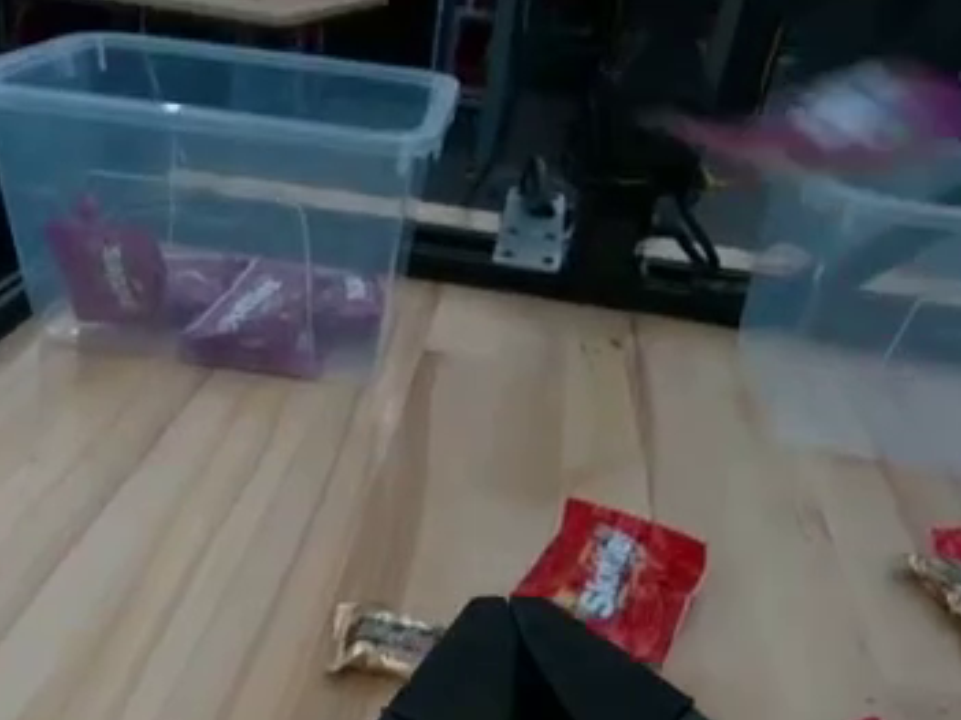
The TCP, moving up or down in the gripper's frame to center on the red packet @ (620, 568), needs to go 11.3 centimeters down.
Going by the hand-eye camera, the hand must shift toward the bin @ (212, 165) up.
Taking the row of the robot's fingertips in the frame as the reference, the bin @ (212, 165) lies above it.
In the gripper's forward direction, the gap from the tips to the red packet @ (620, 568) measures 25.9 centimeters.
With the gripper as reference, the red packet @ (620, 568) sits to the right.
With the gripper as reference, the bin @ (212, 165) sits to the left.
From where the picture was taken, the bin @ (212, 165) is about 45.6 centimeters away.
